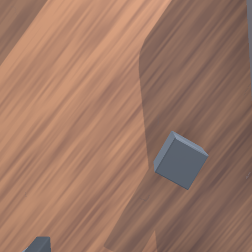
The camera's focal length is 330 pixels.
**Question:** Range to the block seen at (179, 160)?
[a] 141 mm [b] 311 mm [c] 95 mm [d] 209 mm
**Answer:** [d]

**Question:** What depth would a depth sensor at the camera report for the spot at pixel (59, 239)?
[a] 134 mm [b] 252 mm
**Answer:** [b]

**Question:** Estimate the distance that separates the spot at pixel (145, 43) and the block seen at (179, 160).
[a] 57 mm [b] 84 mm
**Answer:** [b]

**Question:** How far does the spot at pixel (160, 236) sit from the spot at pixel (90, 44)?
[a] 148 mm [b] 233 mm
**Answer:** [a]

